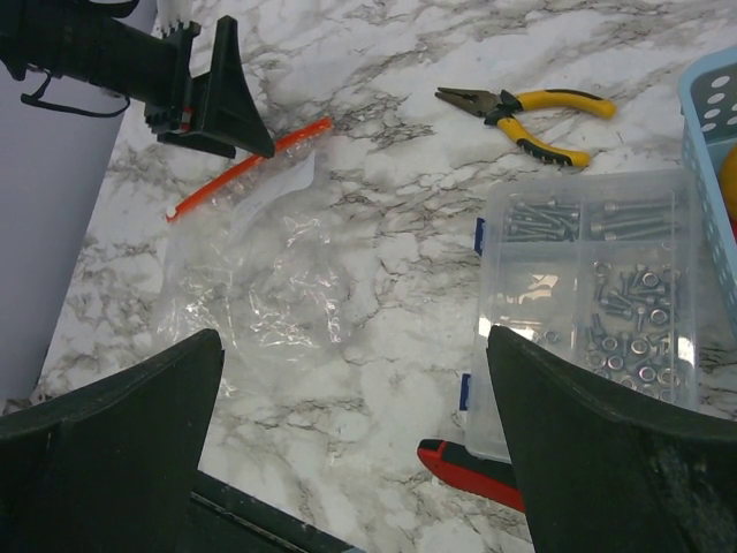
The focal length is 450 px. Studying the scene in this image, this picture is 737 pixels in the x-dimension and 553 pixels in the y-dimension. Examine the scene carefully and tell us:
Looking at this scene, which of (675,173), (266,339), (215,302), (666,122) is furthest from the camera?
(215,302)

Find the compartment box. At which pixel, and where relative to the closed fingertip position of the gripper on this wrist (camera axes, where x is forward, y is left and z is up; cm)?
[587, 288], offset (17.7, -16.3, 1.3)

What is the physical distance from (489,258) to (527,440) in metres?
0.235

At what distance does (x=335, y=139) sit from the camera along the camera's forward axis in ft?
1.607

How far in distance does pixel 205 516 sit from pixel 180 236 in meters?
0.329

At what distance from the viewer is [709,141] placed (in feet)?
1.031

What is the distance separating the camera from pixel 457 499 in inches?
13.55

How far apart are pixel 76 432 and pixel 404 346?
0.331 metres

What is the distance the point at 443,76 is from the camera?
1.453 feet

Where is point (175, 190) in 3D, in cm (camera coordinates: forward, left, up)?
(60.4, 26.3, 11.9)

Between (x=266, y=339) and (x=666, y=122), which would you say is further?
(x=266, y=339)

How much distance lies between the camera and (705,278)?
0.300 meters

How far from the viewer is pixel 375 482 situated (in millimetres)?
378

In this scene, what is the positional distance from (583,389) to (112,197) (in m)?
0.743

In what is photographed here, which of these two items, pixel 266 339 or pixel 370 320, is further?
pixel 266 339

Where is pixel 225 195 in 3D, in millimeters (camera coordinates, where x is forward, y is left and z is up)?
(555, 180, 103)

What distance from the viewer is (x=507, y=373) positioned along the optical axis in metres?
0.126

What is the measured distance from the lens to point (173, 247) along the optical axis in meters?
0.578
